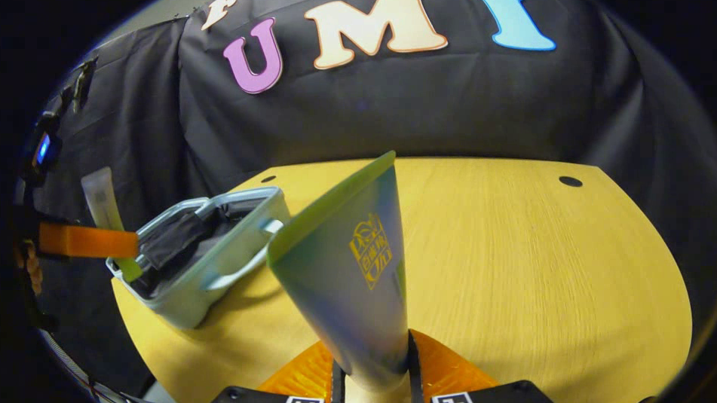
Input: Estimate the true distance between the surface at (547, 328) and the surface at (524, 322).
Output: Approx. 28 mm.
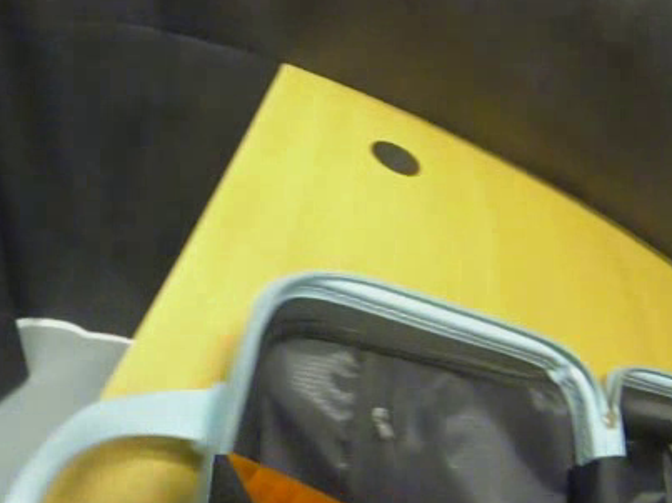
Input: Estimate the true distance between the surface at (55, 190) and the surface at (469, 390).
Output: Approx. 642 mm.
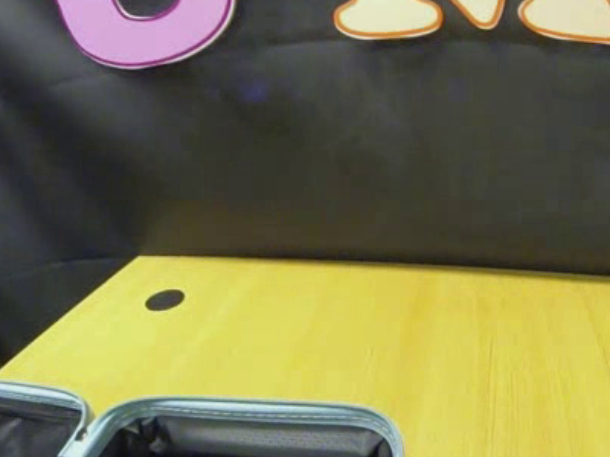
Input: Estimate the true distance between the surface at (168, 5) and the surface at (407, 319).
Output: Approx. 508 mm.
